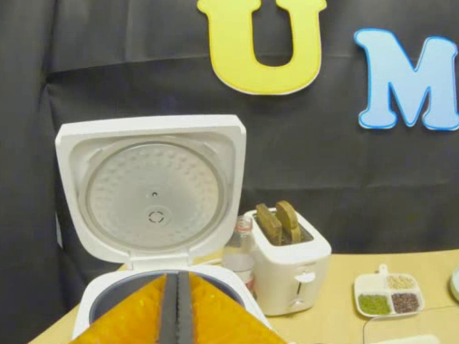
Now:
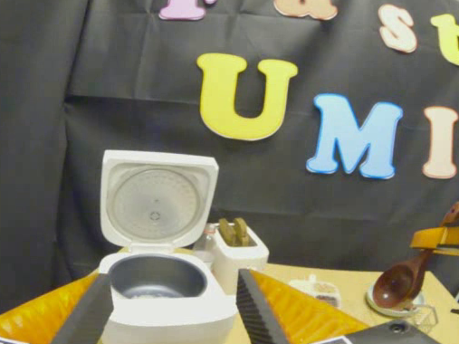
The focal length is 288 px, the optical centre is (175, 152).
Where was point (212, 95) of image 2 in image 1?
[223, 43]
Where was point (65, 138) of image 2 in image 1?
[52, 124]
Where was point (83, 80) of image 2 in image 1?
[64, 53]
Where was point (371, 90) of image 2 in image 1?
[417, 22]
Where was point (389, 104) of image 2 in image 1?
[441, 39]
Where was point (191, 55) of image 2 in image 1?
[189, 1]
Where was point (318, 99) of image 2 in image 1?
[358, 35]
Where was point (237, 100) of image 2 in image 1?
[257, 45]
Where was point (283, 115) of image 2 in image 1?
[320, 58]
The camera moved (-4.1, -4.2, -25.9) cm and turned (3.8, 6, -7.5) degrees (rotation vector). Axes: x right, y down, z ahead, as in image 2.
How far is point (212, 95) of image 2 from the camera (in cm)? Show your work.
Match in image 1: (223, 43)
Lens distortion: too large to triangulate
Estimated depth ≈ 107.7 cm
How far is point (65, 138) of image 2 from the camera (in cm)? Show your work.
Match in image 1: (52, 124)
Lens distortion: too large to triangulate
Estimated depth ≈ 121.8 cm
